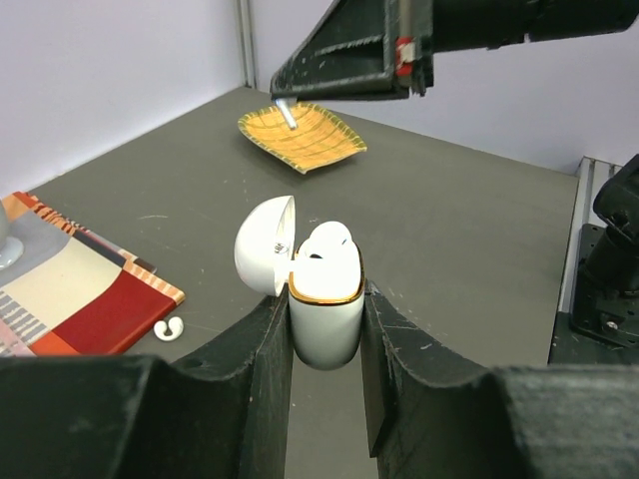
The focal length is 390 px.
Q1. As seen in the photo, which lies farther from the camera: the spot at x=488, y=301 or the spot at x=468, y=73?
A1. the spot at x=468, y=73

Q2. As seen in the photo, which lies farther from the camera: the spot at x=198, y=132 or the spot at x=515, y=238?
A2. the spot at x=198, y=132

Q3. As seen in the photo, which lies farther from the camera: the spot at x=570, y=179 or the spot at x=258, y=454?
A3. the spot at x=570, y=179

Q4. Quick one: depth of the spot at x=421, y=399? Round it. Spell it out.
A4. five centimetres

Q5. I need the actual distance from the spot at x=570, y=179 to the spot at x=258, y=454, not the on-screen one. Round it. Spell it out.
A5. seventy-one centimetres

